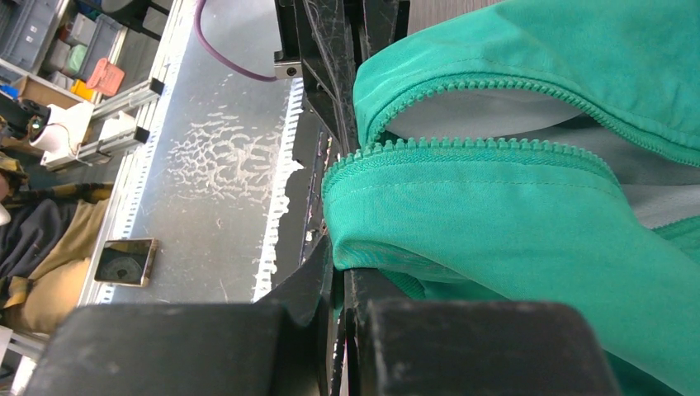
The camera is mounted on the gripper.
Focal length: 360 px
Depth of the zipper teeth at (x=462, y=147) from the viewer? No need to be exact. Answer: It's 4 inches away.
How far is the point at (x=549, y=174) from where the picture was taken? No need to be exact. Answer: I'd say 4 inches.
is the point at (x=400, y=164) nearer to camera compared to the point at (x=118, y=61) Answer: Yes.
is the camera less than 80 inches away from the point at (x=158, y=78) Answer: Yes.
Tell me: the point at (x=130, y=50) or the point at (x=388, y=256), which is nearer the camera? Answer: The closer one is the point at (x=388, y=256).
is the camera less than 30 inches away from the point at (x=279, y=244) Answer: Yes.
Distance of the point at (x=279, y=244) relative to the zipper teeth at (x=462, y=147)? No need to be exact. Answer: roughly 14 inches
